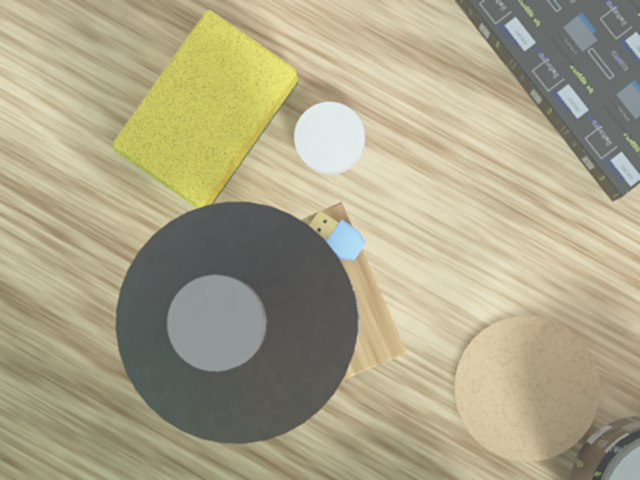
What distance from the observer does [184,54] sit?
0.939m

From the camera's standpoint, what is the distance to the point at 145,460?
964 mm

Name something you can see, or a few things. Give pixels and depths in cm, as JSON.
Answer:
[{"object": "plug", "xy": [339, 236], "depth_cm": 78.5}, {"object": "sponge", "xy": [206, 111], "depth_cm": 93.7}]

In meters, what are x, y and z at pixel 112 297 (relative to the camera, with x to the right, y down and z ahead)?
(-0.130, 0.036, 0.970)

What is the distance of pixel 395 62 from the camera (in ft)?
3.188

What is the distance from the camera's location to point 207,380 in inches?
20.24

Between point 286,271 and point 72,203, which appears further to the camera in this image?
point 72,203

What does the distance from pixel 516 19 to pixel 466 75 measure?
55mm

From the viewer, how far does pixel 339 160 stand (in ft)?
3.119

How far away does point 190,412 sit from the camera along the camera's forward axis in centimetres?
54.1

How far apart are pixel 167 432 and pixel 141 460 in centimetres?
2.4

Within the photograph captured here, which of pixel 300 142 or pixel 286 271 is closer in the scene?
pixel 286 271

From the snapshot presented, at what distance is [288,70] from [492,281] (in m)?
0.183

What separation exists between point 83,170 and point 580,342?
1.079 feet

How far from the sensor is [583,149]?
93.0 cm

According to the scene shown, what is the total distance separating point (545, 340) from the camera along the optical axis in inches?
37.66

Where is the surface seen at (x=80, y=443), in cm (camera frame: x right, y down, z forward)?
(-15.0, 12.7, 96.6)
